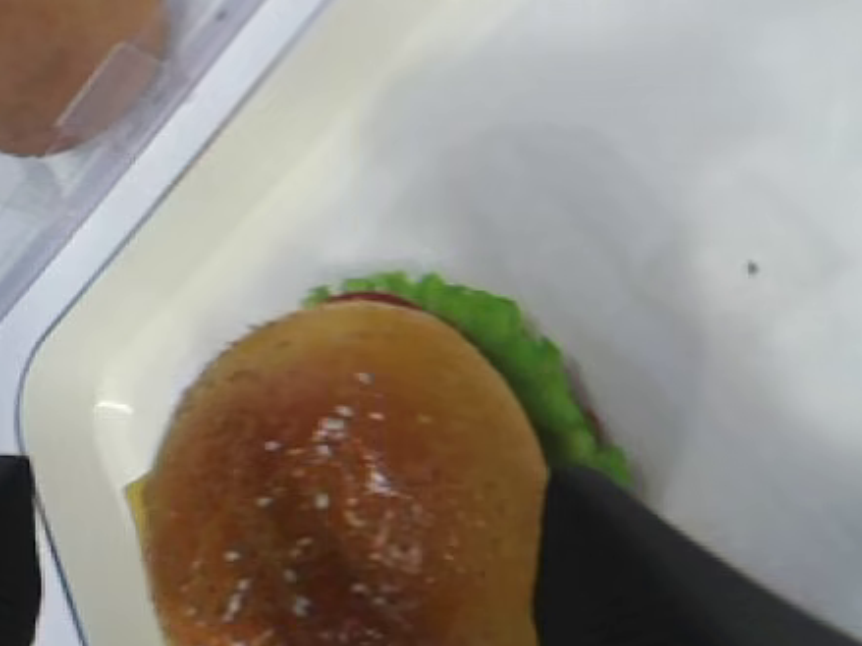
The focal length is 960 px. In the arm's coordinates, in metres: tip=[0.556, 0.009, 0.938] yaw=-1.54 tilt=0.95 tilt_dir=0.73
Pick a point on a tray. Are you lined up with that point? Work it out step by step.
Tray: pixel (603, 110)
Going straight down, the gripper lands at: (502, 530)
Error right in the picture: about -0.002 m
Error up in the picture: about 0.104 m
Picture right, in the arm's axes = (cos(yaw), sin(yaw)) = (cos(-1.54), sin(-1.54)) = (0.031, -1.000)
Picture up, in the arm's axes = (-sin(yaw), cos(yaw)) = (1.000, 0.031)
Move = error right * picture right + error up * picture up = -0.002 * (0.031, -1.000) + 0.104 * (1.000, 0.031) = (0.104, 0.005) m
New position = tip + move = (0.556, 0.009) + (0.104, 0.005) = (0.660, 0.014) m
Distance to move = sqrt(0.104^2 + 0.005^2) = 0.104 m
Lined up (within 0.02 m)? 0.104 >= 0.02, so no
